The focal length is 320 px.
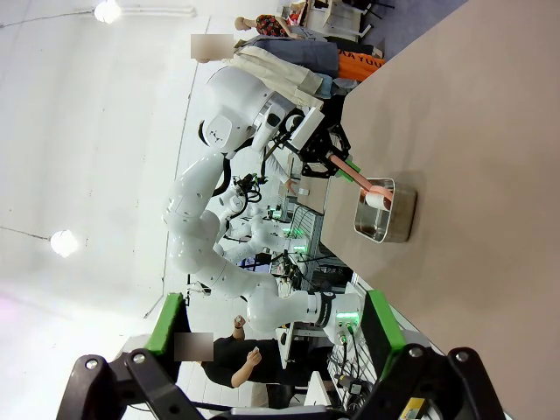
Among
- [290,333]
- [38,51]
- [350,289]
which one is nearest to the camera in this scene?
[350,289]

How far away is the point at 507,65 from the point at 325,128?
1.209 ft

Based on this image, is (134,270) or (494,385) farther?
(134,270)

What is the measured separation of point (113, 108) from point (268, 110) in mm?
4506

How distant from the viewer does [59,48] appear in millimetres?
3626

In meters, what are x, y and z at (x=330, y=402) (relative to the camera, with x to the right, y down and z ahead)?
(0.189, 0.719, 1.065)

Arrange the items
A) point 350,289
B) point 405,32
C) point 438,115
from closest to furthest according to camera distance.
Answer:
1. point 438,115
2. point 350,289
3. point 405,32

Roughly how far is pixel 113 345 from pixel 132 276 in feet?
4.448

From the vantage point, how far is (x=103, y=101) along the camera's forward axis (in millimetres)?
4013

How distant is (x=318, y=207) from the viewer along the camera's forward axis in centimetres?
218.0

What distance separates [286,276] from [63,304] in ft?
11.247

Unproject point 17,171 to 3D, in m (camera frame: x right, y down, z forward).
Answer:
(-4.197, -0.699, 3.776)

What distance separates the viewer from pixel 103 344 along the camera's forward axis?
329.6 centimetres

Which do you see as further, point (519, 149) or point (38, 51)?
point (38, 51)

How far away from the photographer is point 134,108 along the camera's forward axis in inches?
163.15

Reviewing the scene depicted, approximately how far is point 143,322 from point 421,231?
444.4cm

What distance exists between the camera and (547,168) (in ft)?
0.883

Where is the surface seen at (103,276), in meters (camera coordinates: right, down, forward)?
(-2.815, 0.970, 4.435)

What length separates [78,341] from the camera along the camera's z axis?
3124mm

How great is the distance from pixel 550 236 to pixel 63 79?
18.044ft

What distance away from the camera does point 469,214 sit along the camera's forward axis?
0.412 metres

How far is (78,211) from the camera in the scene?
4201 millimetres

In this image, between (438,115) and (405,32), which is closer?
(438,115)
